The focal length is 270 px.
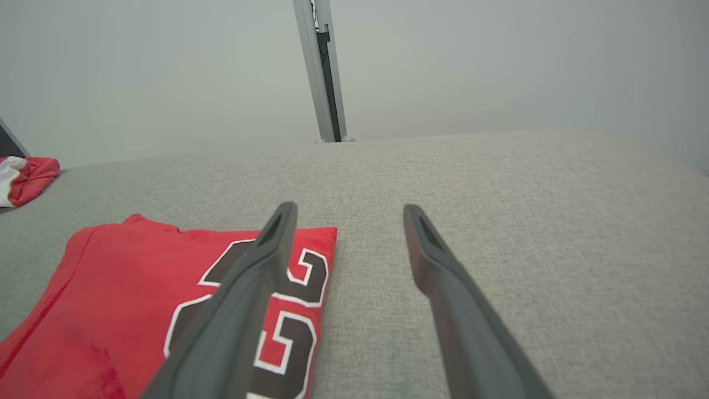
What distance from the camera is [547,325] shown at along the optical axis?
0.154 m

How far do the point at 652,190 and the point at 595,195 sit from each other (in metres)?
0.058

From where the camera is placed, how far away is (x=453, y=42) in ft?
1.870

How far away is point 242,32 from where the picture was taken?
1.939 feet

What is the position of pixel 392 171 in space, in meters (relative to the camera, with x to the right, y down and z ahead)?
(0.044, -0.027, 0.309)

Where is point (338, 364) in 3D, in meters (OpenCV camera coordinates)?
(-0.009, 0.095, 0.151)

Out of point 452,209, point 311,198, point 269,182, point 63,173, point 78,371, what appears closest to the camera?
point 78,371

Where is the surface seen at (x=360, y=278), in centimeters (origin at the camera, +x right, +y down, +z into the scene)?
(0.5, 5.9, 19.2)

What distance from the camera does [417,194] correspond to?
26.5cm

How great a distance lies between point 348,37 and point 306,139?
0.865ft

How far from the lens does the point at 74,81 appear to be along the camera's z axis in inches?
26.74

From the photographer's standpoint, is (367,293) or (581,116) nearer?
(367,293)

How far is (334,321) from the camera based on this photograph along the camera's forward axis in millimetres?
170

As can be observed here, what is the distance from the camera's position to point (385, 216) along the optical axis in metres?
0.242

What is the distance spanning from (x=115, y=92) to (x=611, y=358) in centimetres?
100.9

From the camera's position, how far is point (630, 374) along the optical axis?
0.128 metres

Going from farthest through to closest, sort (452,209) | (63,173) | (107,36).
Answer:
(107,36)
(63,173)
(452,209)

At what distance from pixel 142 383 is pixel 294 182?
217mm

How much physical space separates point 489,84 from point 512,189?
0.455 m

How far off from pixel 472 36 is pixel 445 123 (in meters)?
0.192

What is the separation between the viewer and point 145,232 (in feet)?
0.707

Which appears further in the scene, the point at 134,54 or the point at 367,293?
the point at 134,54

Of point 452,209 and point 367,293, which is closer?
point 367,293
